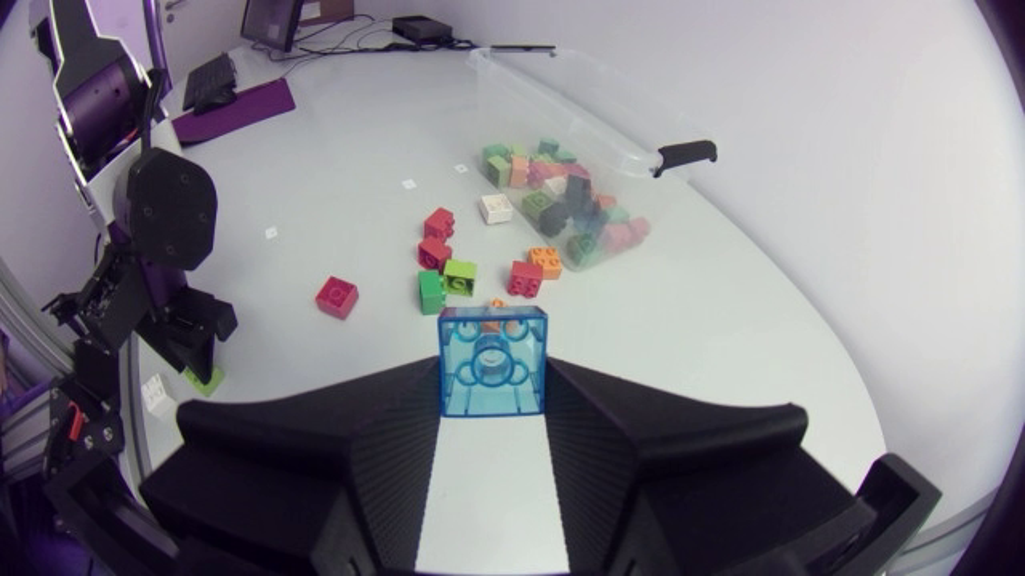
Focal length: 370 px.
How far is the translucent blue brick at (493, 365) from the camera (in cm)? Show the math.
Actual size ≈ 3.2 cm
Opposite edges: (492, 307), (495, 416)
Size in the image = √((495 - 492)² + (416 - 307)²) = 109 px
Distance = focal length × actual size / size in the image = 370 × 3.2 / 109 = 10.9 cm
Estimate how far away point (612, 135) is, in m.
0.463
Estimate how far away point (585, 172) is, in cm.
32.2
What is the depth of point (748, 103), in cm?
45.0
